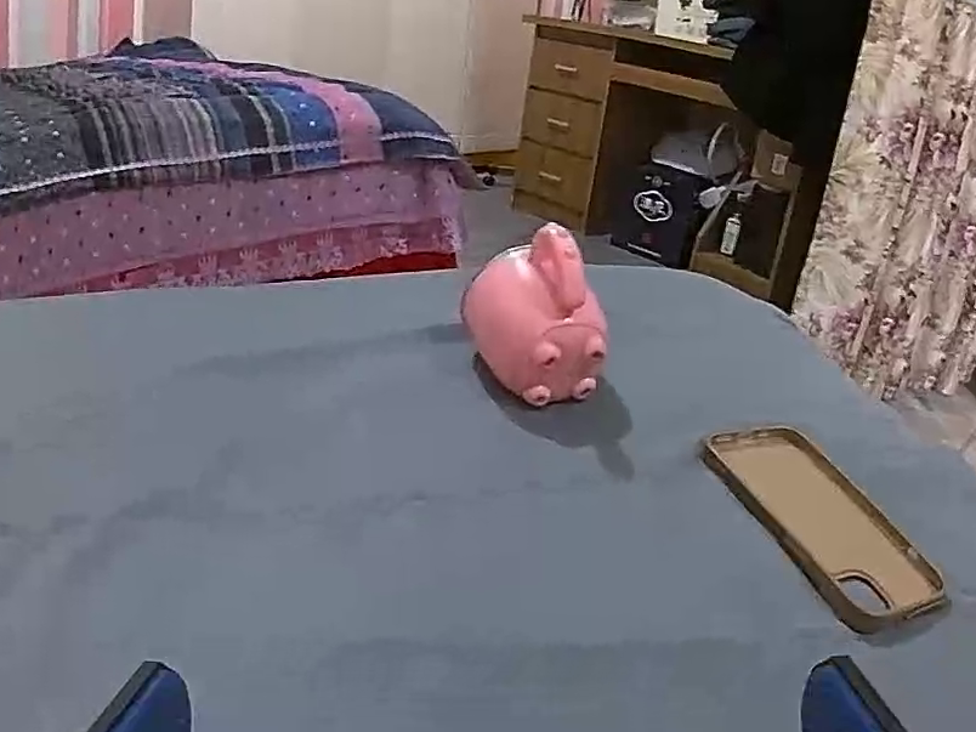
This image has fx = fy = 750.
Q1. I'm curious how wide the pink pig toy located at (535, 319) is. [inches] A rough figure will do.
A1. approximately 3 in

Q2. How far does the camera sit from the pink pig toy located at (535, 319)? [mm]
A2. approximately 406 mm

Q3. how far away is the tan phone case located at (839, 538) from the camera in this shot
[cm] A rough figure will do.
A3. approximately 36 cm

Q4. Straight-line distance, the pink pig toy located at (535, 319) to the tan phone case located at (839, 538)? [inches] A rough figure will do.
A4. approximately 8 in

